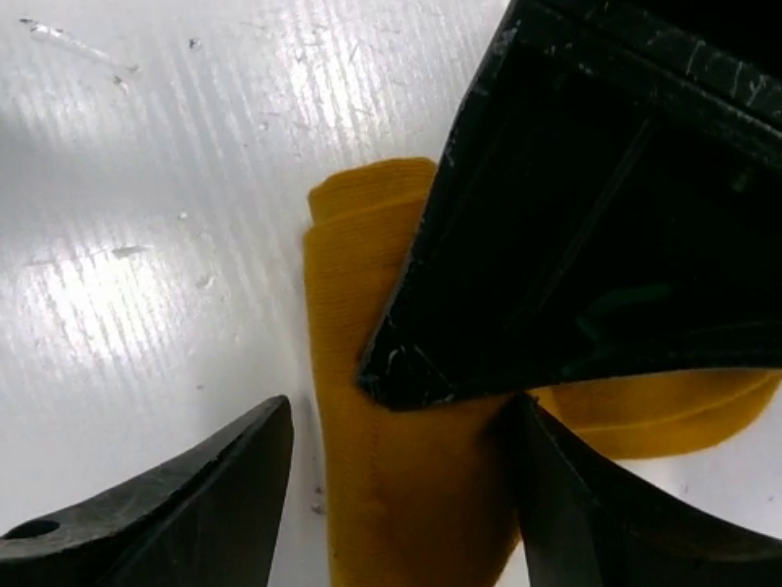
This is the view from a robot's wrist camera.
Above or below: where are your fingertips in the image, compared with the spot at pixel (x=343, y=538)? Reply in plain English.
In the image, the fingertips are above the spot at pixel (x=343, y=538).
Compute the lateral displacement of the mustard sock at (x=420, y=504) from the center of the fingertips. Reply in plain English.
I'd say 0.5 cm right.
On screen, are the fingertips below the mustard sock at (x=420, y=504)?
No.
